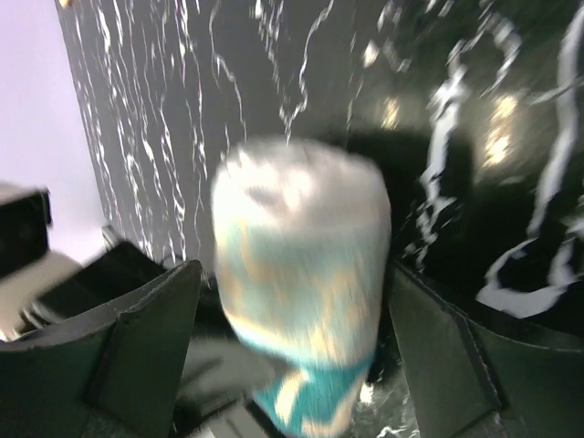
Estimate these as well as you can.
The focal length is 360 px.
Which of these two is further from the camera: pixel (140,51), pixel (390,40)?
(A) pixel (390,40) (B) pixel (140,51)

(B) pixel (140,51)

What depth does the camera see pixel (379,402) at?
(A) 7.2 inches (B) 4.6 inches

(A) 7.2 inches

what is distance of pixel (167,400) to the camera
(A) 2.0 inches (B) 4.4 inches

(B) 4.4 inches

Need the farther of pixel (234,345) and pixel (484,225) from the camera.
(A) pixel (484,225) (B) pixel (234,345)

(B) pixel (234,345)

From the camera, how far is pixel (516,167)?
(A) 4.2 inches (B) 24.5 inches (C) 7.5 inches (D) 13.6 inches

(A) 4.2 inches

What distance is there between pixel (516,167) and pixel (140,51)?
(A) 12.5 inches (B) 24.7 inches

(A) 12.5 inches

